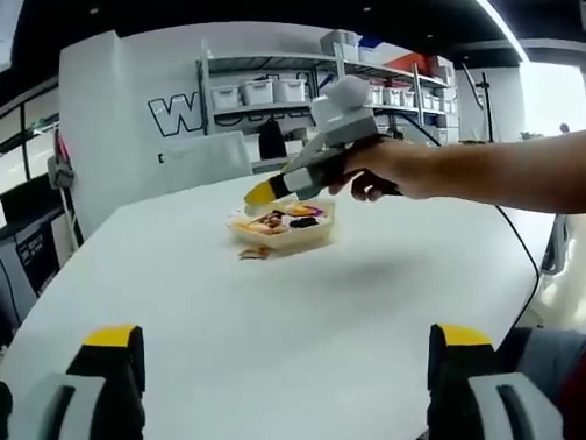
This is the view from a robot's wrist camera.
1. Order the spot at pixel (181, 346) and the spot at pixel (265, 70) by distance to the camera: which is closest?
the spot at pixel (181, 346)
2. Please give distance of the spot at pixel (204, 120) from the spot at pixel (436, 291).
2764mm
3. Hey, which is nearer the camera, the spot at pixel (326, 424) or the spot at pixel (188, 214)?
the spot at pixel (326, 424)
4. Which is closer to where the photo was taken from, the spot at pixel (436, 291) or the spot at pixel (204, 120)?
the spot at pixel (436, 291)
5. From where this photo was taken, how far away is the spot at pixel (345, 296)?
269mm
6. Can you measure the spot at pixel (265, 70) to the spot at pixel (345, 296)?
3032mm
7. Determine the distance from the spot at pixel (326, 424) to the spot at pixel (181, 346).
159mm
